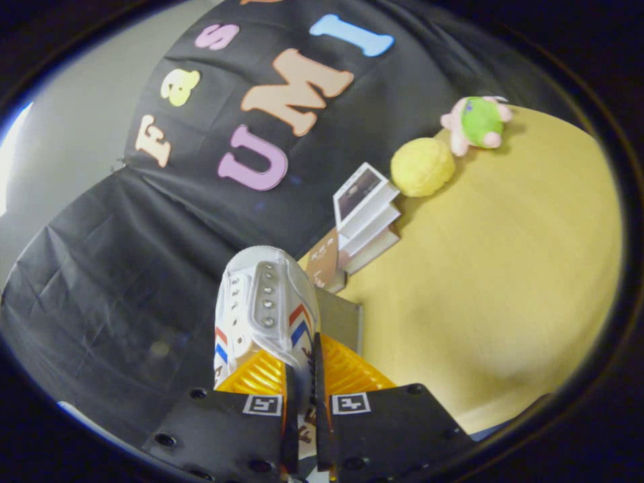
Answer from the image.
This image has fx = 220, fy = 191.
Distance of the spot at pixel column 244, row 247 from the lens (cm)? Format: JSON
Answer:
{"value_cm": 119.7}
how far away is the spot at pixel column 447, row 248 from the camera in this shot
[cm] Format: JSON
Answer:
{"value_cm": 35.9}
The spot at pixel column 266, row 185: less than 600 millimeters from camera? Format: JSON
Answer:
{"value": false}
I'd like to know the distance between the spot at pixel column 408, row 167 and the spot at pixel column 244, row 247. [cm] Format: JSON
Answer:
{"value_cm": 100.8}
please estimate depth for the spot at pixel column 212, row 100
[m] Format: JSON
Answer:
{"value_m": 0.726}
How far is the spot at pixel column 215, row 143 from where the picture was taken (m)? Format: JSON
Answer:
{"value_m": 0.893}
